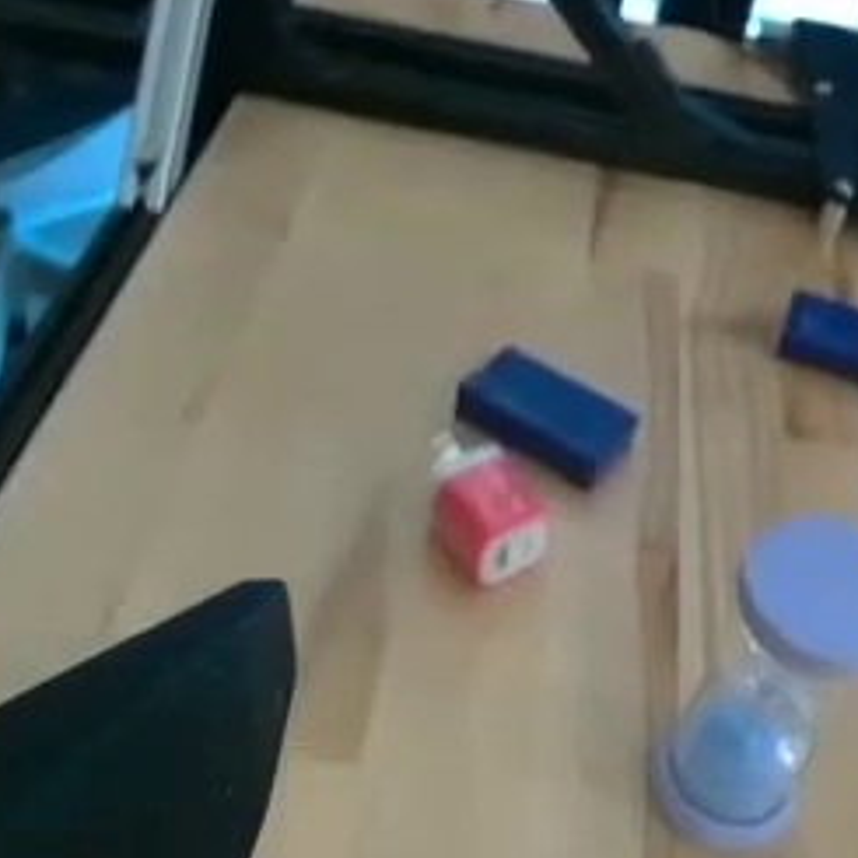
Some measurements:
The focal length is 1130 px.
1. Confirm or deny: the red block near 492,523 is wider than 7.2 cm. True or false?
False.
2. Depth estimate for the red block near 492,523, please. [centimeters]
36.6
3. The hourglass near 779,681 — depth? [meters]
0.283
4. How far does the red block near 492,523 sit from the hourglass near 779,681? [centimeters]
11.9
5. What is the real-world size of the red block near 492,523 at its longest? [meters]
0.052
